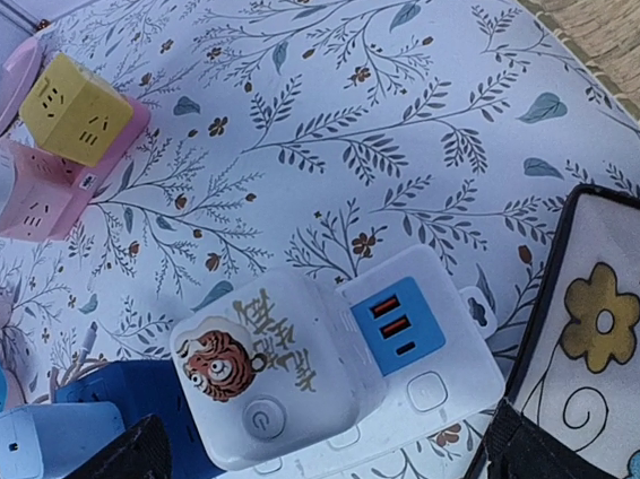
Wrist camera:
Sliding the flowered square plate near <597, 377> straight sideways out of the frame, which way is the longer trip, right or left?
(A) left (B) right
A
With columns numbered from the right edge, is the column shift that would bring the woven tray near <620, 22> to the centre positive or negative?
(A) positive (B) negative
A
